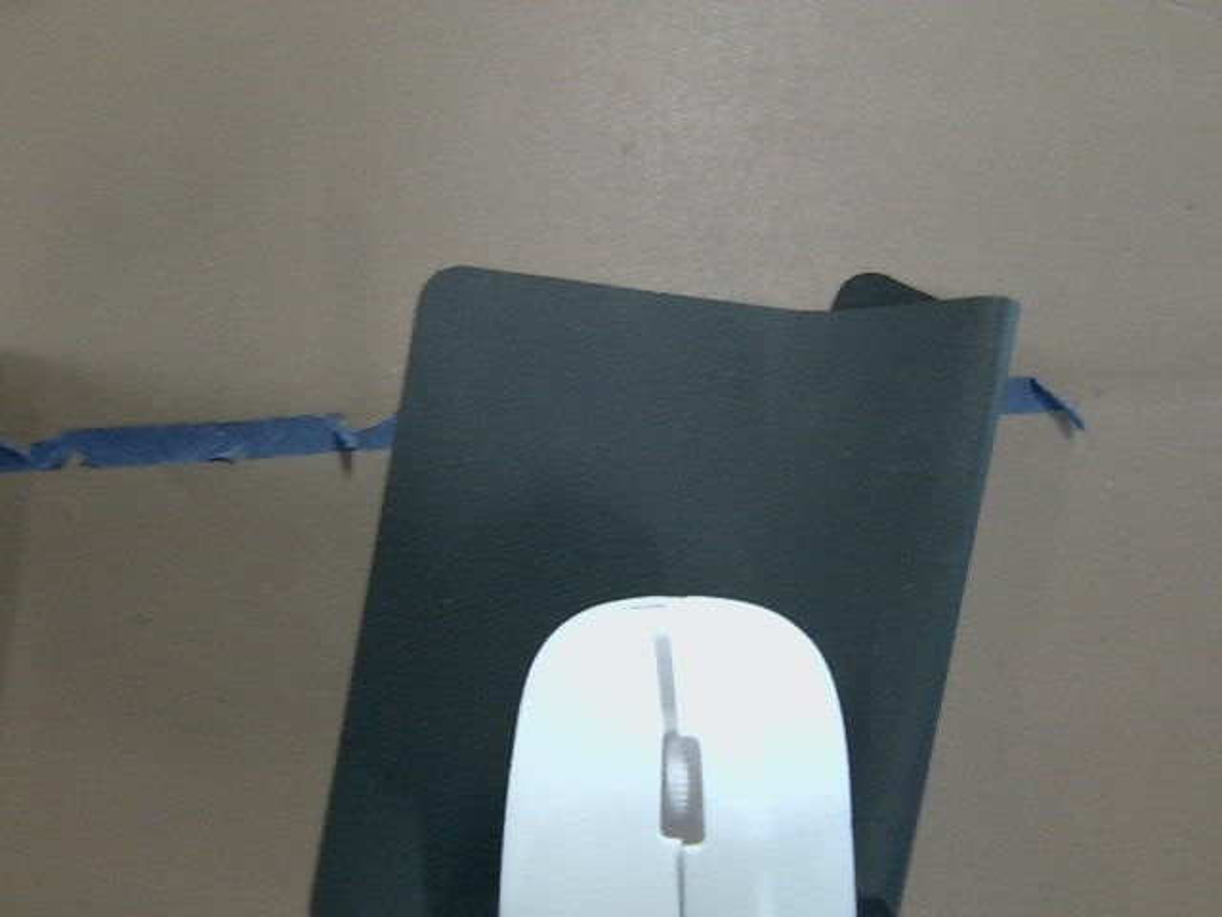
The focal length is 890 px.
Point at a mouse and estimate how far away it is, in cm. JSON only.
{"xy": [680, 759], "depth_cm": 14.2}
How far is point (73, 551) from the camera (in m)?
0.21
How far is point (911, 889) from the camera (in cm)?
20.7
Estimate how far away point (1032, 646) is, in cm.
22.1
